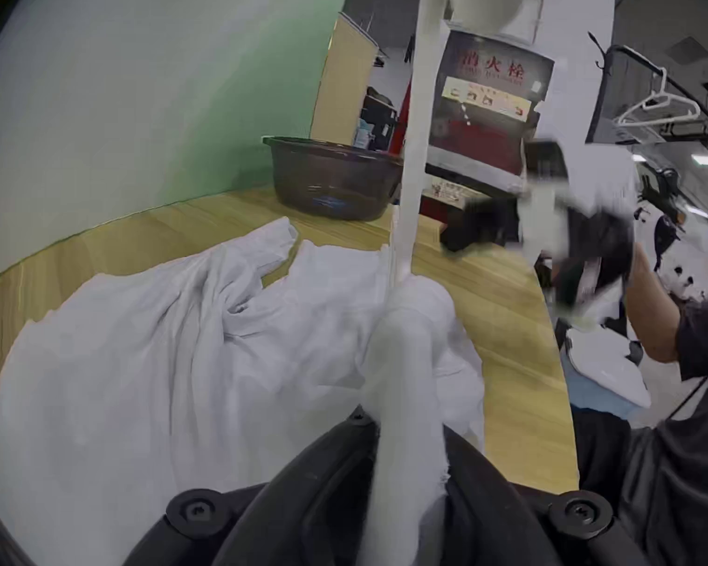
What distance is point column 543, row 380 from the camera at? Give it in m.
0.238
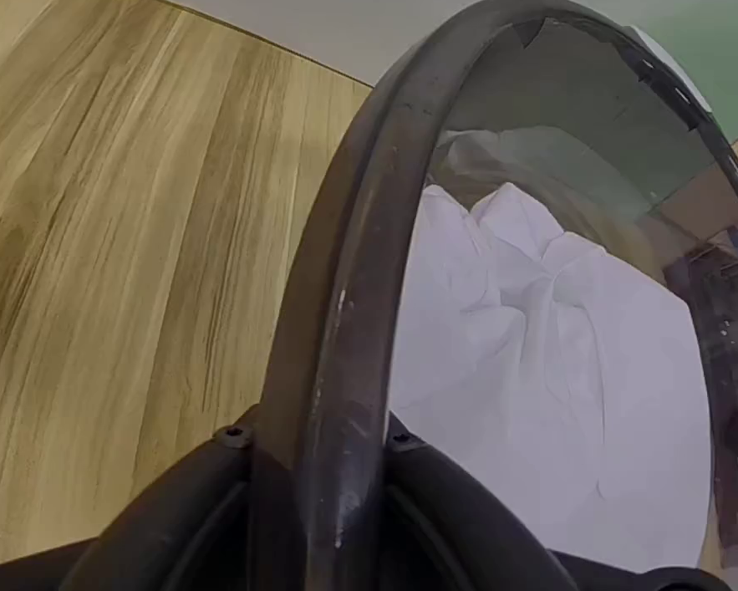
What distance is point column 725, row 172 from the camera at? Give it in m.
0.247
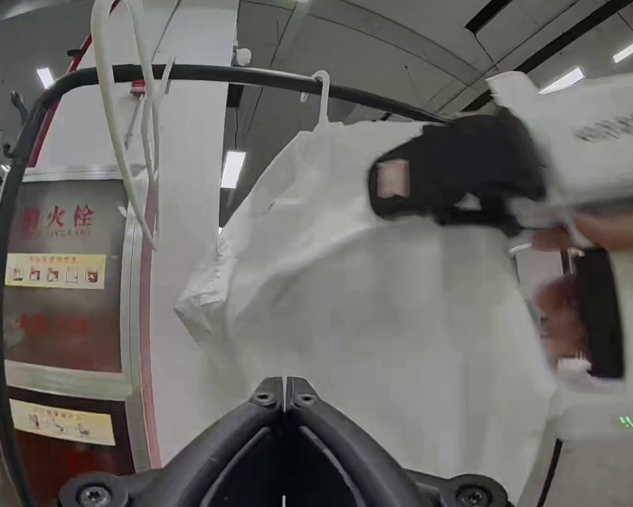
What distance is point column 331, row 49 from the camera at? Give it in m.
3.192
